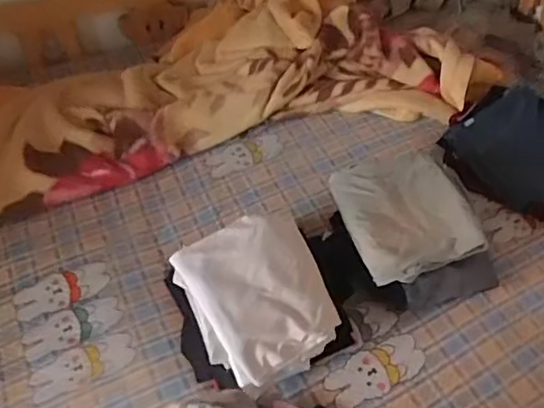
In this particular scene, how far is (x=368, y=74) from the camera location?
4.843 feet

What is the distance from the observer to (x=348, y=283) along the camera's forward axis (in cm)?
114.6

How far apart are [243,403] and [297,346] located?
0.997 feet

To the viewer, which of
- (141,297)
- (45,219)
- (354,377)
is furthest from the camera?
(45,219)

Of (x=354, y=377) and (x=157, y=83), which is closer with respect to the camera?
(x=354, y=377)

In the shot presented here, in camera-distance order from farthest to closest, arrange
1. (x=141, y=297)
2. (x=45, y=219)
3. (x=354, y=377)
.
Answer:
(x=45, y=219) → (x=141, y=297) → (x=354, y=377)

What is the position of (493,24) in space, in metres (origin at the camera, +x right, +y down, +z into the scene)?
(0.643, -0.524, 1.614)

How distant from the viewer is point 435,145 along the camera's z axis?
137.7 cm

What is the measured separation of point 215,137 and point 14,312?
1.896 ft

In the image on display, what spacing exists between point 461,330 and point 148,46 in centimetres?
117.1

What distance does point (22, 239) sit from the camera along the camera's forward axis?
1.28 m

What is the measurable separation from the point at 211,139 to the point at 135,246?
0.33 meters

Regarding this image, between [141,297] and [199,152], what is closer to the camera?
[141,297]

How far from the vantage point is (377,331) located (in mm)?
1094

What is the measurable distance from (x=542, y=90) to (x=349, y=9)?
56.4 cm

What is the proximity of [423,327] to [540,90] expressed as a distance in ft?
2.58

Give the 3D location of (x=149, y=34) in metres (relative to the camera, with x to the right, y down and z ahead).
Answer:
(-0.348, -0.485, 1.682)

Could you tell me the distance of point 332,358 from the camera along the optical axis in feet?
3.46

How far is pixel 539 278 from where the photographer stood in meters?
1.15

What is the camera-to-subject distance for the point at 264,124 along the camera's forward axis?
1.47 m

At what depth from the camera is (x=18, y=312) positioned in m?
1.17

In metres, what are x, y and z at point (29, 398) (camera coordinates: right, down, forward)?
(-0.419, 0.339, 1.058)

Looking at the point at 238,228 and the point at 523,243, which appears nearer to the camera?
the point at 238,228
